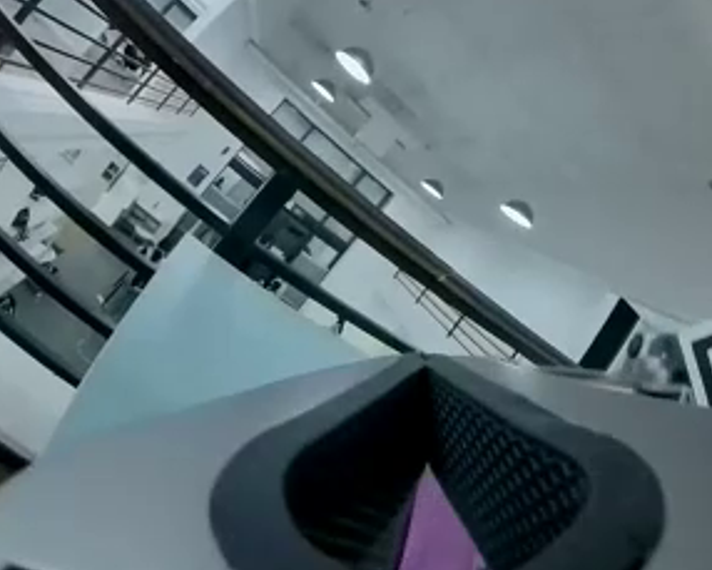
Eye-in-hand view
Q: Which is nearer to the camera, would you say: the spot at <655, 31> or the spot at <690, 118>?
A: spot at <655, 31>
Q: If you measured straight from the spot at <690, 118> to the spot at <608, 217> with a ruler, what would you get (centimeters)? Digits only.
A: 198
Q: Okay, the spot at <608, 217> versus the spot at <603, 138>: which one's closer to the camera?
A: spot at <603, 138>
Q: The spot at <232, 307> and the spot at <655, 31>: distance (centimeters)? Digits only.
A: 314
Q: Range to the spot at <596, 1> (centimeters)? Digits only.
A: 186
